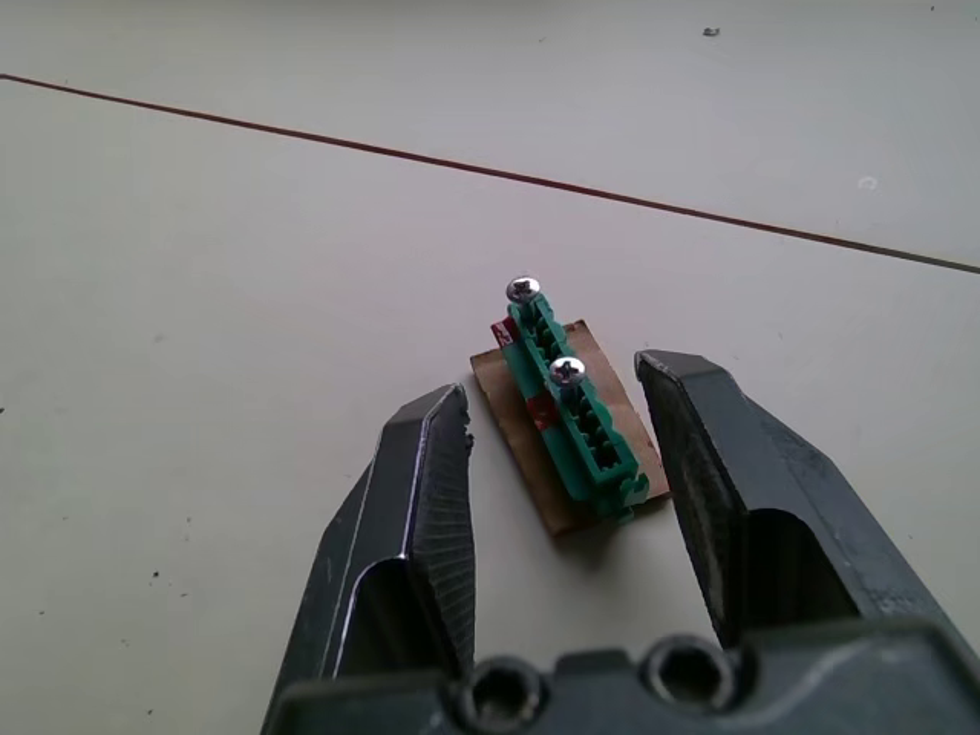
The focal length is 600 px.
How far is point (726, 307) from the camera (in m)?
0.13
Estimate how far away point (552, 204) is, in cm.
15.0
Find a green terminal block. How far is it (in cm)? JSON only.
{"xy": [593, 458], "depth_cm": 9.6}
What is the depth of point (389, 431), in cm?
7.9
